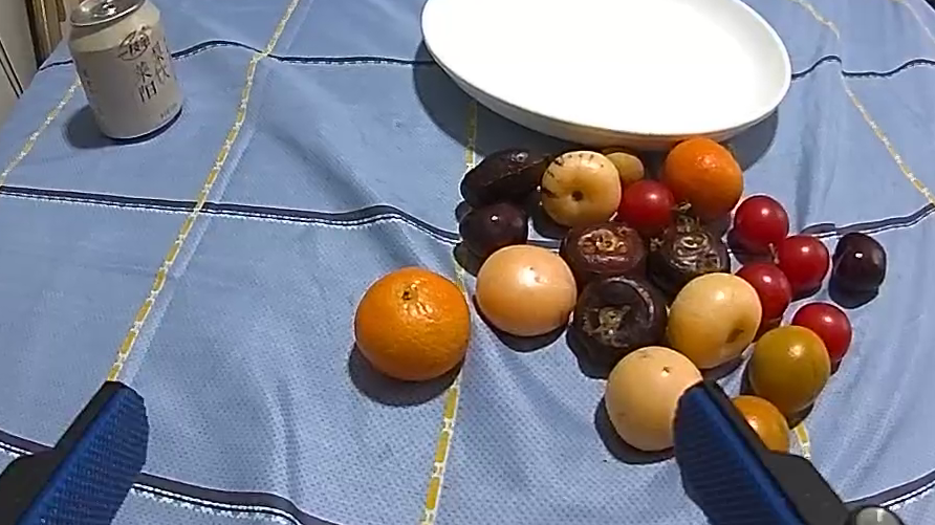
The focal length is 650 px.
Q: Where, right or left, would the pale yellow round fruit located at column 718, row 311 be in a top-bottom flipped copy of the picture?
A: right
Q: If you trim the photo inward from its right edge, which gets cut off first, the pale yellow round fruit located at column 718, row 311 or the orange located at column 415, row 315?
A: the pale yellow round fruit
